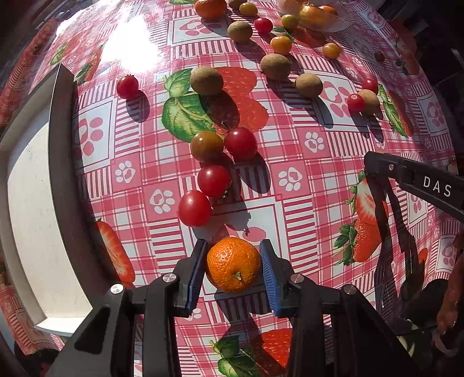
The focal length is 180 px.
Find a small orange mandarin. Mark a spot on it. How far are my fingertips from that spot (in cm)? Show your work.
Where the fingertips would meet: pixel (233, 244), depth ≈ 13.1 cm
Small orange mandarin: pixel (233, 265), depth ≈ 9.6 cm
Forward = object depth - fingertip depth = 9.6 - 13.1 = -3.5 cm
Right of the fingertips ≈ 0.0 cm
Down from the fingertips ≈ 0.3 cm
Distance = sqrt(forward^2 + right^2 + down^2) = sqrt((-3.5)^2 + 0.0^2 + 0.3^2) = 3.5 cm
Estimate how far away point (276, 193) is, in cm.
13.1
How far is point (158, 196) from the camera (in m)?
0.12
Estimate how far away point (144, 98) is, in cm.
12.6
